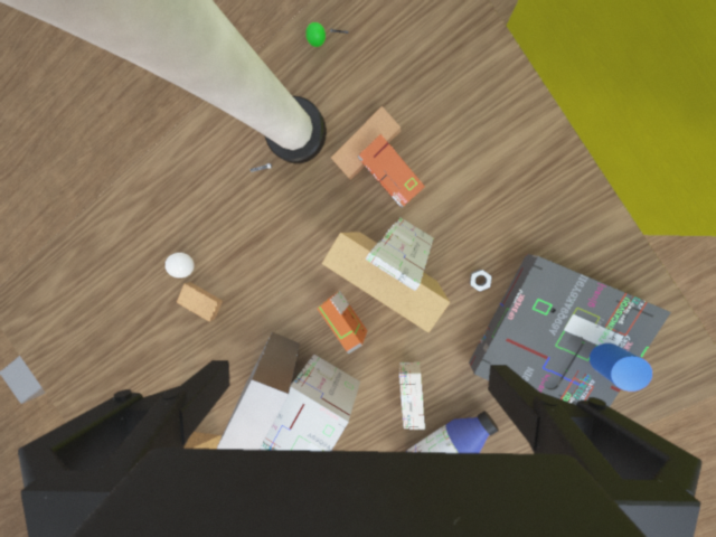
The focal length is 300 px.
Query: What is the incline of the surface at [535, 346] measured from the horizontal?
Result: 0°
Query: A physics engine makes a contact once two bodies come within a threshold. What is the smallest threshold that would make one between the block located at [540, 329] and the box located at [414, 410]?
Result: 7.2 cm
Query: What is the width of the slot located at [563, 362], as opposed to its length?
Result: 1.9 cm
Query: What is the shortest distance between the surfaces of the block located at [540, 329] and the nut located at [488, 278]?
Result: 2.8 cm
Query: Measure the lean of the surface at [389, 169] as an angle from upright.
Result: 78°
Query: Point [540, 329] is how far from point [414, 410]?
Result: 20.5 cm
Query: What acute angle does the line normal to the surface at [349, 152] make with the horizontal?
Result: 90°
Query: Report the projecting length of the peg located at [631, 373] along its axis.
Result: 4.3 cm
